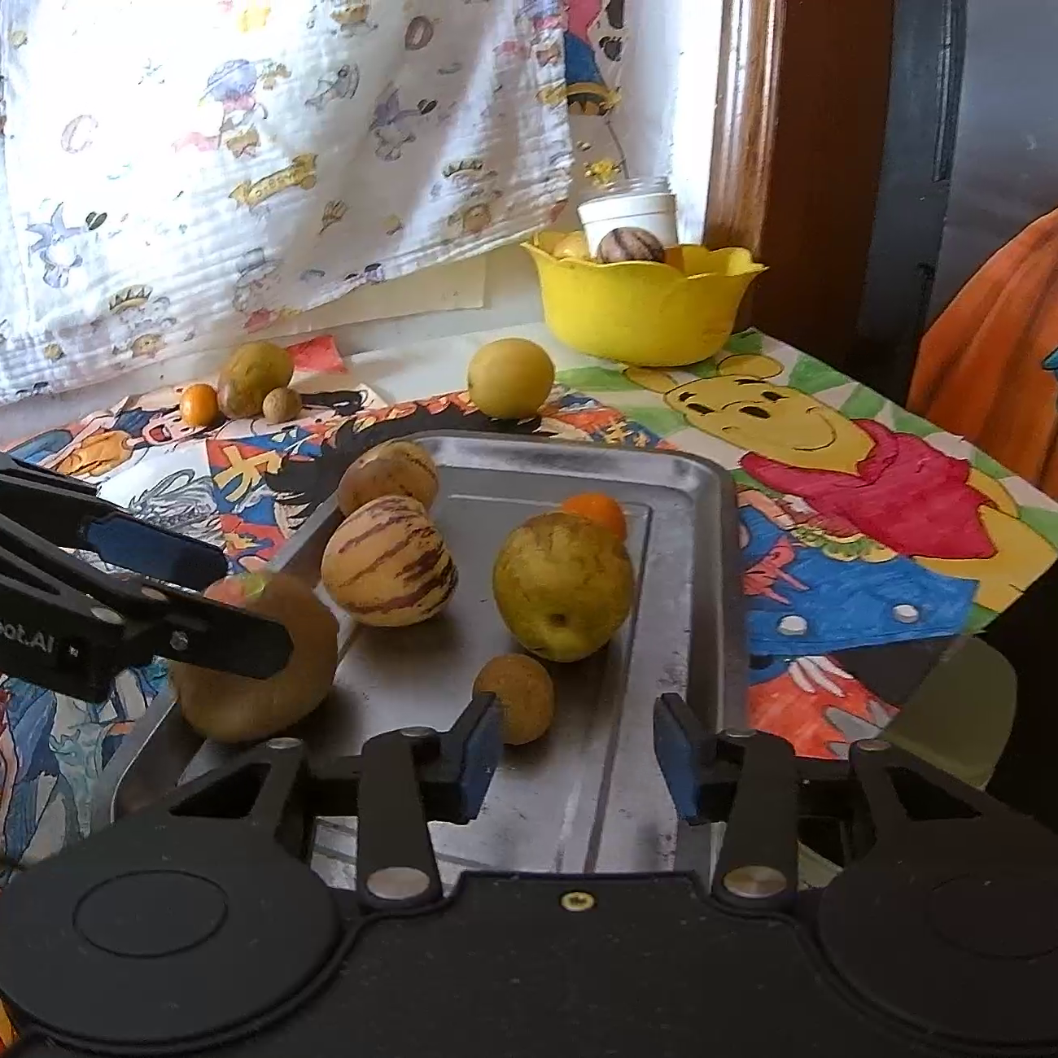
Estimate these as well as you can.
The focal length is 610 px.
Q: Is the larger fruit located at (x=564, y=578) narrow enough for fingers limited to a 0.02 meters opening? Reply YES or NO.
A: NO
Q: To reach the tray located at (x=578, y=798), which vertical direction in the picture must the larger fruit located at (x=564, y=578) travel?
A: Down
